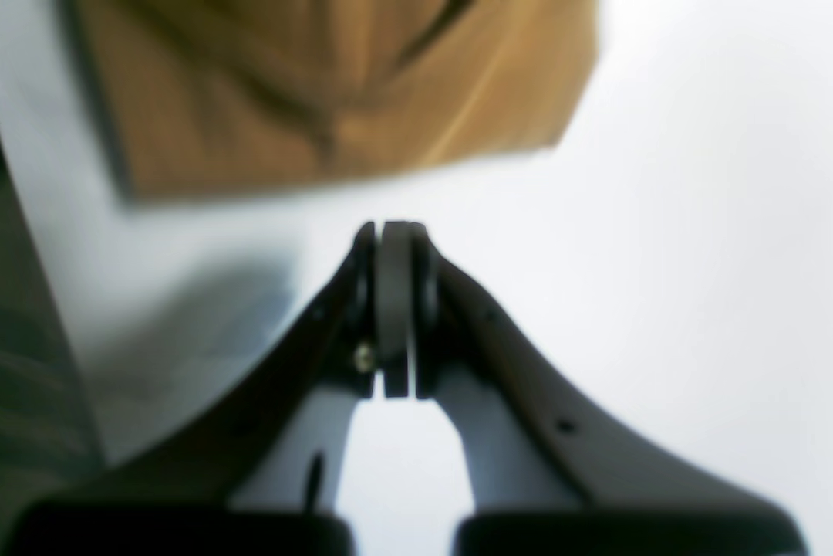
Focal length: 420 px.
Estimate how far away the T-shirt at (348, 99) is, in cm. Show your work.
Actual span ≈ 16.0 cm
Edge pixels: (102, 99), (578, 99)
Span in the image = 578 - 102 = 476 px
Depth = focal length × actual span / span in the image = 420 × 16.0 / 476 = 14.1 cm
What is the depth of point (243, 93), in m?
0.14
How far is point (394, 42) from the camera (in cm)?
13.4
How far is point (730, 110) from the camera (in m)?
0.15
